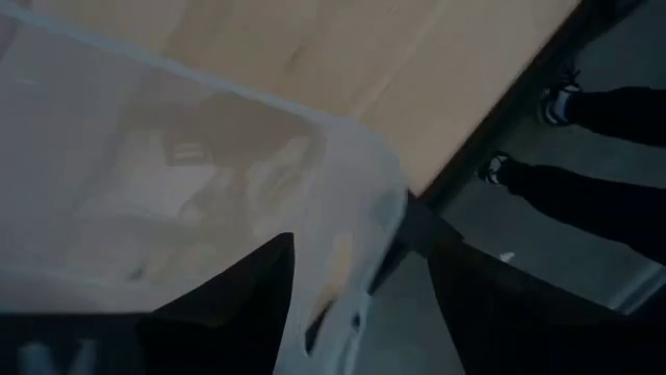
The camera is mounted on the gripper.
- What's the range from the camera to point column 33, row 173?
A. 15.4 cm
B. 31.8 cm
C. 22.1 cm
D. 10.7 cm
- A. 15.4 cm
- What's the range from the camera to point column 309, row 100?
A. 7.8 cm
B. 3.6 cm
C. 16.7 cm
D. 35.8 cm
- C. 16.7 cm
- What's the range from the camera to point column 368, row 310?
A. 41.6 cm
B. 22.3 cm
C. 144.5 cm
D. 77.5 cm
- B. 22.3 cm
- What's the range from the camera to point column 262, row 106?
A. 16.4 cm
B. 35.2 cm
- A. 16.4 cm
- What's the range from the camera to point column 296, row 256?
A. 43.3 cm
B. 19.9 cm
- B. 19.9 cm
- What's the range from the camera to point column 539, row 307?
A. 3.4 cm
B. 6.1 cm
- B. 6.1 cm
